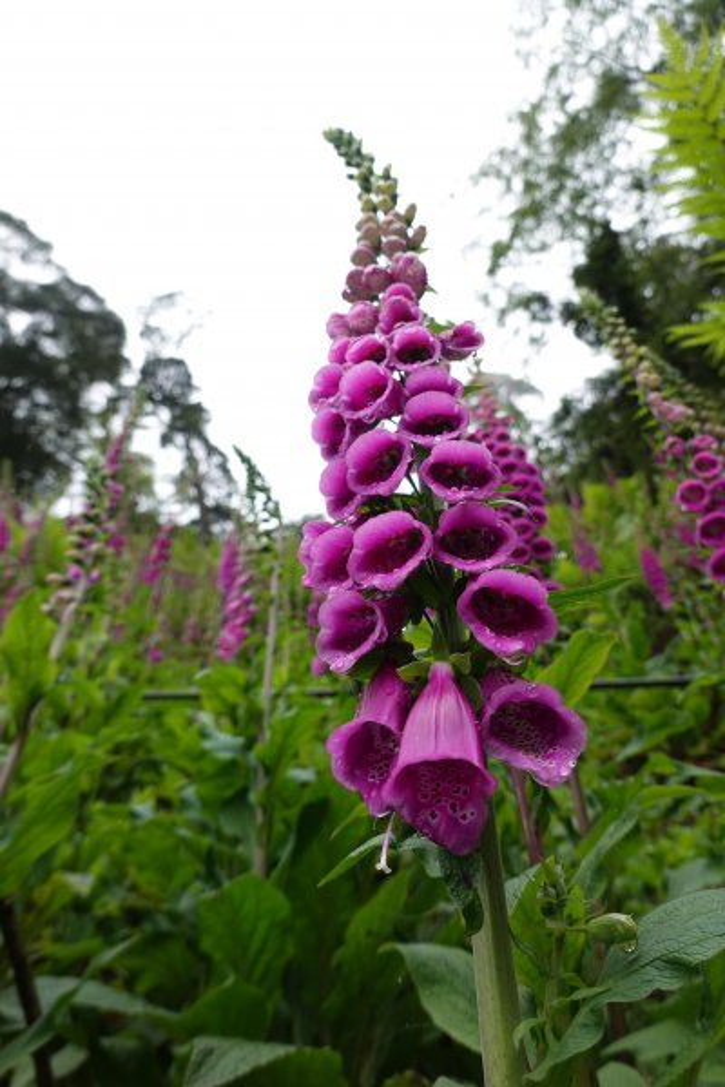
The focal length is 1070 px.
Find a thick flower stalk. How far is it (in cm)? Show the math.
Pixel: (425, 553)
Endpoints: (343, 134), (468, 852)
Size in pixels = √((468 − 343)² + (852 − 134)²) = 729 px
Real size ≈ 22.3 cm
Depth = focal length × real size / size in pixels = 1070 × 22.3 / 729 = 32.7 cm
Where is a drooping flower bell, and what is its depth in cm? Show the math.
Pixel: (441, 767)
Endpoints: (435, 663), (446, 848)
Size in pixels = √((446 − 435)² + (848 − 663)²) = 185 px
Real size ≈ 5.1 cm
Depth = focal length × real size / size in pixels = 1070 × 5.1 / 185 = 29.5 cm
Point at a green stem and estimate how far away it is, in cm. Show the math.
Pixel: (497, 973)
Endpoints: (490, 810), (501, 1086)
Size in pixels = √((501 − 490)² + (1086 − 810)²) = 276 px
Real size ≈ 7.6 cm
Depth = focal length × real size / size in pixels = 1070 × 7.6 / 276 = 29.5 cm
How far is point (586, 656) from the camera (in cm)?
43.4
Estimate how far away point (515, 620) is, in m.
0.320
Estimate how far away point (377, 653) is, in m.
0.328
